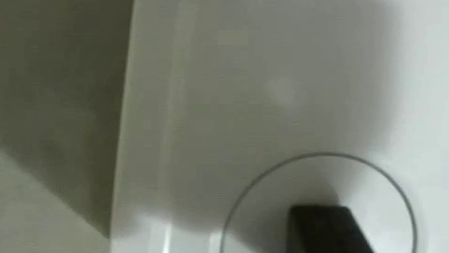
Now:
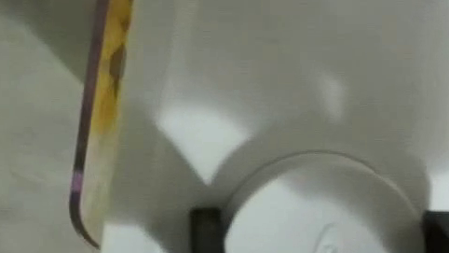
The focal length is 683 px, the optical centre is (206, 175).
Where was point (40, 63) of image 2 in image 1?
[60, 221]
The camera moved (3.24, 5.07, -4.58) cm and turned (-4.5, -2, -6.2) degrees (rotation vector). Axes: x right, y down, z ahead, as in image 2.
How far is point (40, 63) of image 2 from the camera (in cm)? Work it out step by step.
In image 1: (60, 221)
Lens distortion: small
With the camera's turn undone = (60, 221) rotated by (4.5, 2, 6.2) degrees = (84, 153)
Shift in y = 153 - 63 = 90 px
Pixels from centre = 153 - 175 = -22 px
Depth = (focal length * move down - pixels from centre * move ahead) / shift = (683 * 5.07 - (-22) * (-4.58)) / 90 = (3462.81 - 100.76) / 90 = 3362.05 / 90 = 37.4 cm
